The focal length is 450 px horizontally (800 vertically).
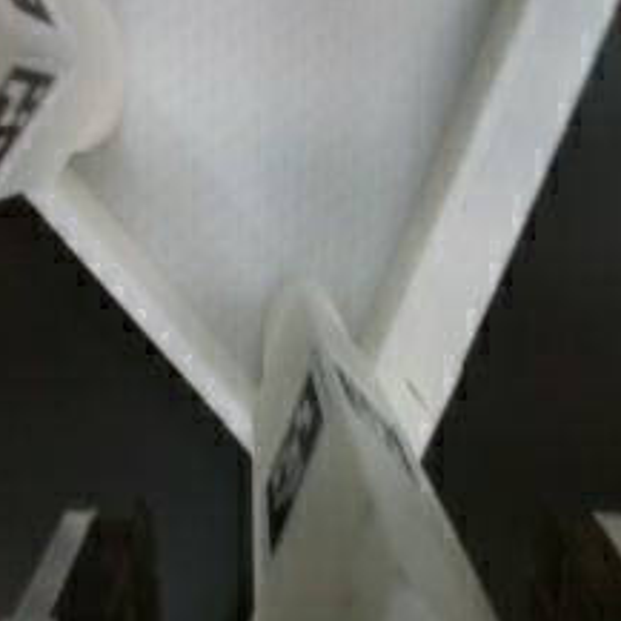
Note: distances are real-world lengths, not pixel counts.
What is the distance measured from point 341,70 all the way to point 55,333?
5.04 inches

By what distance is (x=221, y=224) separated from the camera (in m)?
0.181

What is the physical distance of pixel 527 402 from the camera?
211 millimetres

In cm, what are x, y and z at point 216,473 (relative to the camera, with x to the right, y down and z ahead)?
(-4.1, 4.0, 19.5)

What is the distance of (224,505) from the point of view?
19.8 cm

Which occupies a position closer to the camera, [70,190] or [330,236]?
[70,190]

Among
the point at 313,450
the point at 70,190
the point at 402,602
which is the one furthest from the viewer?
the point at 70,190

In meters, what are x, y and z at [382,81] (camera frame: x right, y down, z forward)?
(0.029, -0.052, 0.182)

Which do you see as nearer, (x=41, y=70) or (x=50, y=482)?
(x=41, y=70)

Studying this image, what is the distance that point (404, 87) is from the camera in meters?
0.184

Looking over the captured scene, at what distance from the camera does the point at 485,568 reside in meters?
0.219

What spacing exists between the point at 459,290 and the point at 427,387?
24mm

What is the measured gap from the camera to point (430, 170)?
0.189 meters

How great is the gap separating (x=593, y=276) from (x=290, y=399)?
160 millimetres

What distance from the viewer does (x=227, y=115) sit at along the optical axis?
177 mm

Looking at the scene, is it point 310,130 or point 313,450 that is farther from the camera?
point 310,130

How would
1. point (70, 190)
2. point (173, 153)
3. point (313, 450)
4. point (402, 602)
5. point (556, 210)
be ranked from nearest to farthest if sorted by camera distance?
1. point (402, 602)
2. point (313, 450)
3. point (70, 190)
4. point (173, 153)
5. point (556, 210)

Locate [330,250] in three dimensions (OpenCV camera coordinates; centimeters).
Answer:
(0.8, -1.4, 18.8)

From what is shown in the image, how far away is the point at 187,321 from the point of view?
17.1 centimetres

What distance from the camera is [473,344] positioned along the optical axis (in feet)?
0.668

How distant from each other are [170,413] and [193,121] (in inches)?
2.69

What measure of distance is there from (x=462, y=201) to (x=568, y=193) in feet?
0.222

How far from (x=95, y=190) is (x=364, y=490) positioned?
0.140 meters
